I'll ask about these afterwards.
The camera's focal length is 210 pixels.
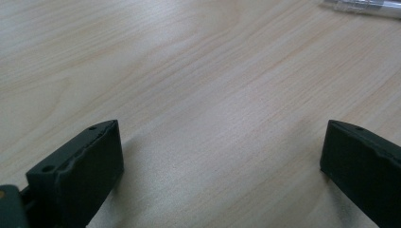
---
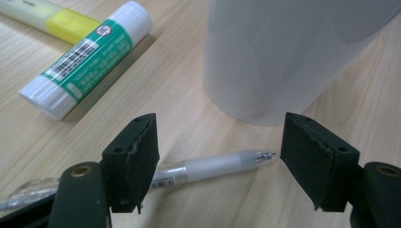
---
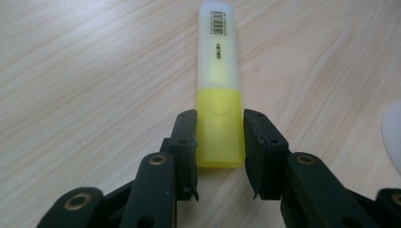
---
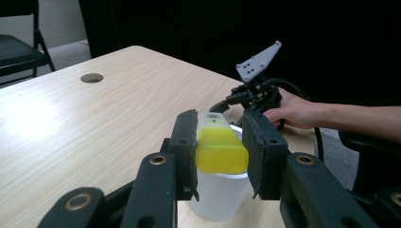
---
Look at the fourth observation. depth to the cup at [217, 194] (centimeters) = 23
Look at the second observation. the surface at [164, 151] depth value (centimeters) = 12
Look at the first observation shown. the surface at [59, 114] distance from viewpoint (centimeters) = 11
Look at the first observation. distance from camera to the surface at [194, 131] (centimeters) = 11
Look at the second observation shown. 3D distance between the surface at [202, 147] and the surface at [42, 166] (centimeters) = 9
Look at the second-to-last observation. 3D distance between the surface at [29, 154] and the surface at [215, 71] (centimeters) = 10
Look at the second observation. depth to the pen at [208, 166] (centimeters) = 11
